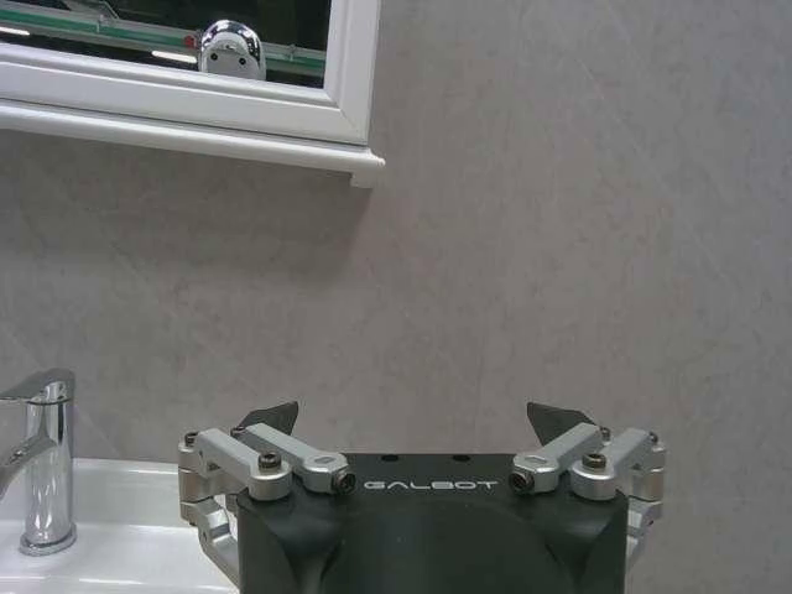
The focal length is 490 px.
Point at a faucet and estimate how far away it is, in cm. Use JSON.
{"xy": [47, 390], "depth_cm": 47.0}
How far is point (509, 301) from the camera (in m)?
0.595
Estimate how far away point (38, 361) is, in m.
0.548
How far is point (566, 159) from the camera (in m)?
0.583
